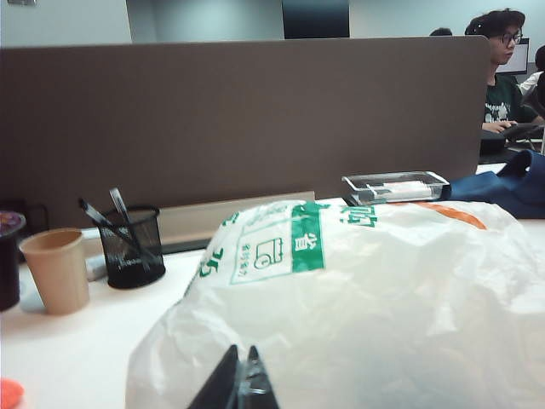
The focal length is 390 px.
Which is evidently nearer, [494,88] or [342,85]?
[342,85]

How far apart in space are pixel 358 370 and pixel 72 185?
65.4cm

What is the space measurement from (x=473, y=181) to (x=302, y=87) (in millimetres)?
392

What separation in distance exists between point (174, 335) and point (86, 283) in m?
0.34

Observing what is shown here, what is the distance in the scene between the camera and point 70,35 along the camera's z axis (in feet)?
4.91

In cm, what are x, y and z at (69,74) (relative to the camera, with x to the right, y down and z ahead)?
(-35.3, -22.0, 65.2)

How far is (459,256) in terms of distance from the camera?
241mm

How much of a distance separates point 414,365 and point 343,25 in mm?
3688

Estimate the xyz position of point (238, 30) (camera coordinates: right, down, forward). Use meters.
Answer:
(-0.445, -1.865, 4.131)

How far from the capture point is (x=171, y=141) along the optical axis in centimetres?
72.6

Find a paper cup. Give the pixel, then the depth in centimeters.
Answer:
(58, 268), 47.7 centimeters

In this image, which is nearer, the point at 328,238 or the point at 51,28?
the point at 328,238

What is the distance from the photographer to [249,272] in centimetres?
26.2

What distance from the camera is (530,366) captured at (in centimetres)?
19.8

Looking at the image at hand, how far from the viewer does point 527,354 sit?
7.86 inches

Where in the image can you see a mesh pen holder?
[130, 247]

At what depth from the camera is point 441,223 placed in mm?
276

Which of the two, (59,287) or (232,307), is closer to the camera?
(232,307)

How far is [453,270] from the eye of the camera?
235mm
